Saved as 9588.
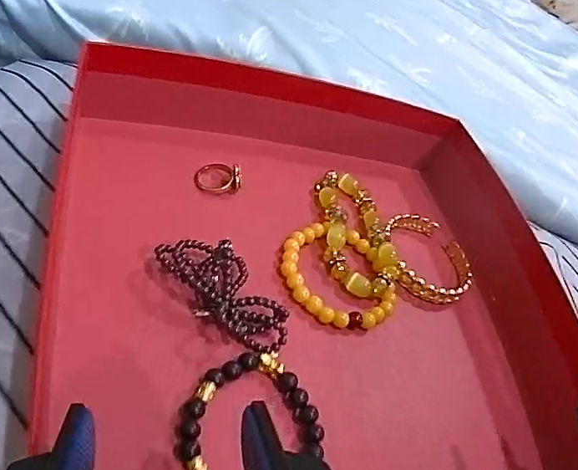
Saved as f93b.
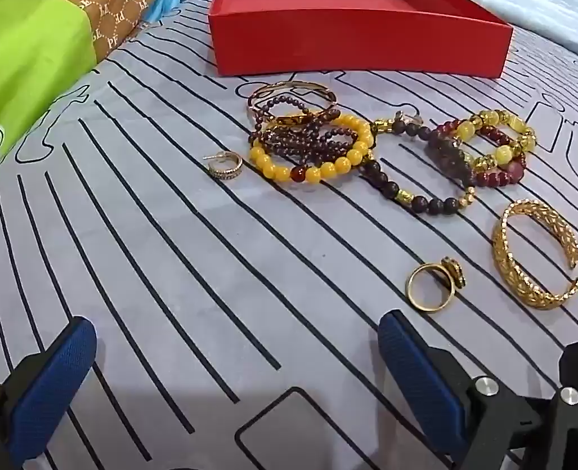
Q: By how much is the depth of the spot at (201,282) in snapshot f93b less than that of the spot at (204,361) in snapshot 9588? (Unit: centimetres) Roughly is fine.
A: 6 centimeters.
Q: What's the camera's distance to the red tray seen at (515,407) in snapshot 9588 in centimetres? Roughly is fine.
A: 24 centimeters.
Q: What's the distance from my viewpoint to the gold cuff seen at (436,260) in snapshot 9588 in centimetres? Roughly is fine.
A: 29 centimeters.
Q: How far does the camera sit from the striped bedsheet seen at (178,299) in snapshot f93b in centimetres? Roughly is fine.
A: 13 centimeters.
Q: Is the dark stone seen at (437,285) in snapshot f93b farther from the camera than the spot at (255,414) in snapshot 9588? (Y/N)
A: Y.
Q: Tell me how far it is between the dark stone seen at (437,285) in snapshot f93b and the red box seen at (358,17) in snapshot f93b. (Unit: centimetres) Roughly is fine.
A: 18 centimeters.
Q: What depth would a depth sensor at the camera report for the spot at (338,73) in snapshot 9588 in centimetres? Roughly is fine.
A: 33 centimeters.
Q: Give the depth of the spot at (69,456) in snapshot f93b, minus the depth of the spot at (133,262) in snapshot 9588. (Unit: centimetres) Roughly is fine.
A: -12 centimeters.
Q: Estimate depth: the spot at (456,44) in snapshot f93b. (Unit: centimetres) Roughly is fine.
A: 21 centimeters.
